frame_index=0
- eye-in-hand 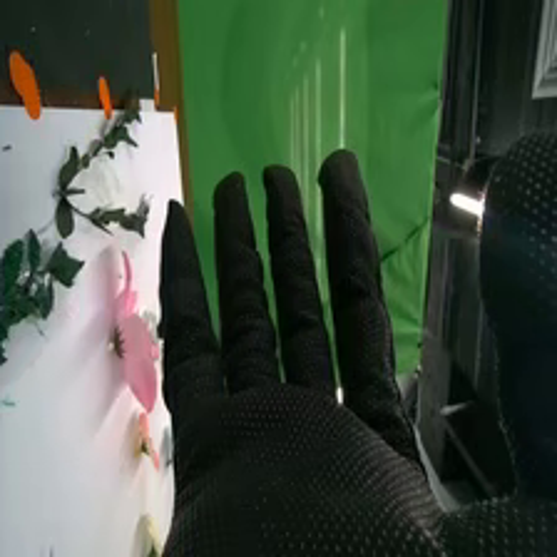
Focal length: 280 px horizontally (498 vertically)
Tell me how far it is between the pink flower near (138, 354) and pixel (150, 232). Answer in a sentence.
The vector from the pink flower near (138, 354) to pixel (150, 232) has a length of 12.1cm.
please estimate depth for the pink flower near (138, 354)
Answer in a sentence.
The z-distance from the camera to the pink flower near (138, 354) is 24.5cm.
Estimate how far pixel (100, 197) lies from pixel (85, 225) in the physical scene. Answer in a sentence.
The distance from pixel (85, 225) to pixel (100, 197) is 2.6cm.
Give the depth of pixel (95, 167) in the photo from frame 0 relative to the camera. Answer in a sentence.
From where the picture was taken, pixel (95, 167) in the photo from frame 0 is about 23.9cm away.
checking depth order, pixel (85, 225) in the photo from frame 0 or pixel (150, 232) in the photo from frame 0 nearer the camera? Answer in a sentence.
For pixel (85, 225) in the photo from frame 0 versus pixel (150, 232) in the photo from frame 0, closer to the camera is pixel (85, 225) in the photo from frame 0.
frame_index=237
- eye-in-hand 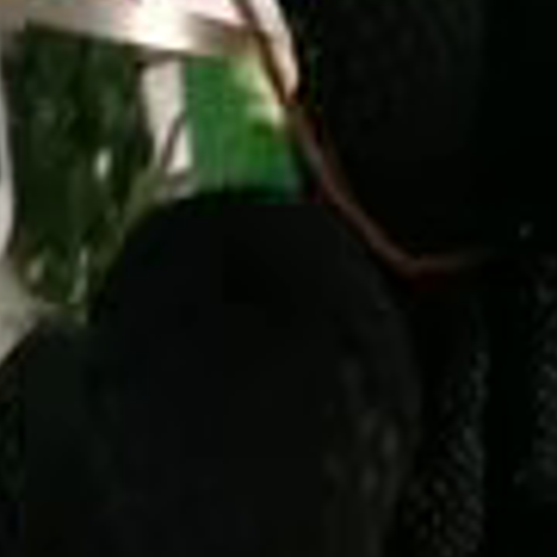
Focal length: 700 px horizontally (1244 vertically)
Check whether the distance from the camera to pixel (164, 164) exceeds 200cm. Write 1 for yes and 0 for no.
1
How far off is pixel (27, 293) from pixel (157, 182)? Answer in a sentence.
The segment joining pixel (157, 182) and pixel (27, 293) has a length of 55.2cm.
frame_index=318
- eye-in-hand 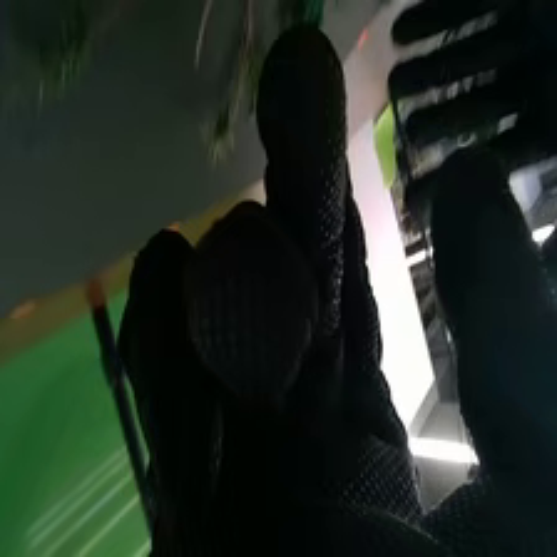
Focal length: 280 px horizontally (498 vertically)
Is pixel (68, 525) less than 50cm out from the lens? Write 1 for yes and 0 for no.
0
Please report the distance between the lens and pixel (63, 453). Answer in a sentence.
Pixel (63, 453) sits 99.3cm from the camera.
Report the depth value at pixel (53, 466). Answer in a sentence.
The picture puts pixel (53, 466) at a depth of 97.4cm.
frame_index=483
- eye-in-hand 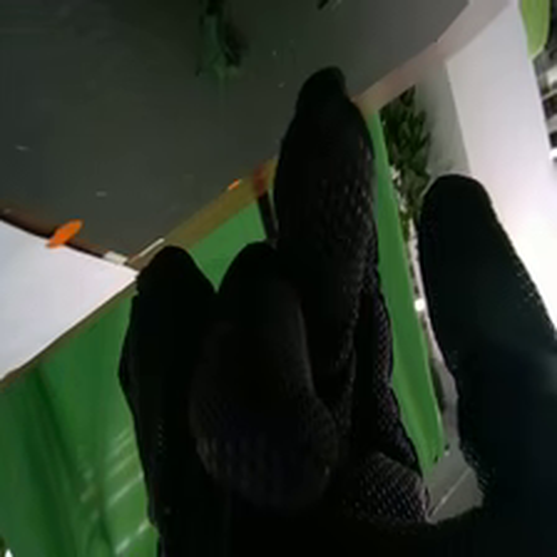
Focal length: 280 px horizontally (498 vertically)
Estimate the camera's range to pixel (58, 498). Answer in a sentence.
Along the camera's viewing axis, pixel (58, 498) is 108.8cm out.
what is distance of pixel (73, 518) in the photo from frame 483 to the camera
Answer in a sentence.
The range from the camera to pixel (73, 518) in the photo from frame 483 is 109.3cm.
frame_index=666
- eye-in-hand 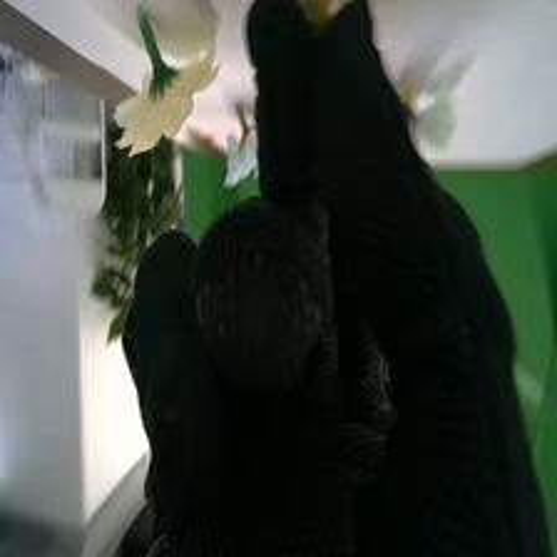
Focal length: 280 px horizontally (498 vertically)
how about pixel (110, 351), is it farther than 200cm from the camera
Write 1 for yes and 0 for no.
1
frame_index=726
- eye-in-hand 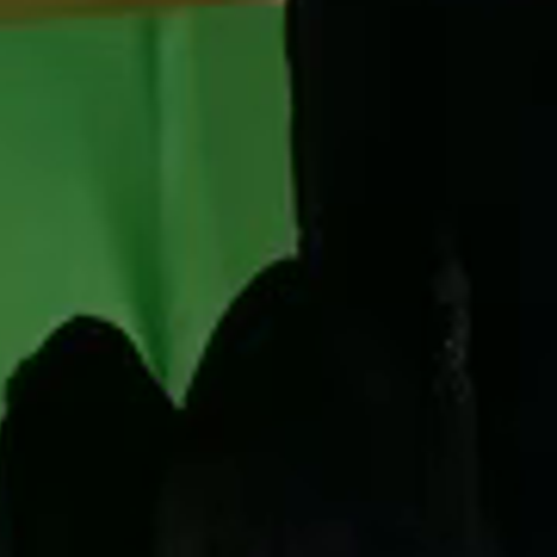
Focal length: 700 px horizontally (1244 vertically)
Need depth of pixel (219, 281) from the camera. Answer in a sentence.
Looking through the camera, pixel (219, 281) is about 133.9cm away.
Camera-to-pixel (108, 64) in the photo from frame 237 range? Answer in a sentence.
The camera is separated from pixel (108, 64) in the photo from frame 237 by 266.7cm.
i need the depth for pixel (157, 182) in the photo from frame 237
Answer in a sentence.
The camera sees pixel (157, 182) in the photo from frame 237 at a depth of 271.6cm.
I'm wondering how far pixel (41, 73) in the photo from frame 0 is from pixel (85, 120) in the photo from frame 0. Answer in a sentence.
The estimated distance from pixel (41, 73) in the photo from frame 0 to pixel (85, 120) in the photo from frame 0 is 4.3cm.
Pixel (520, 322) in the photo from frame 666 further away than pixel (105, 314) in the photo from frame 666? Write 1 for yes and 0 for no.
0
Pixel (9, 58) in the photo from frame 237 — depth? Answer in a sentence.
The depth of pixel (9, 58) in the photo from frame 237 is 264.1cm.
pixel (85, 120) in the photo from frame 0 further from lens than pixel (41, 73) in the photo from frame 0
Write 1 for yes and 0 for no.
1
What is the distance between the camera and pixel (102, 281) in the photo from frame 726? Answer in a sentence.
From the lens, pixel (102, 281) in the photo from frame 726 is about 120.3cm away.
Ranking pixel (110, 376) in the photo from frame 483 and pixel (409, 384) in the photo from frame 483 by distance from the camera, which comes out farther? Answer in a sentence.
Seen from the camera, of pixel (110, 376) in the photo from frame 483 and pixel (409, 384) in the photo from frame 483 the further one is pixel (409, 384) in the photo from frame 483.
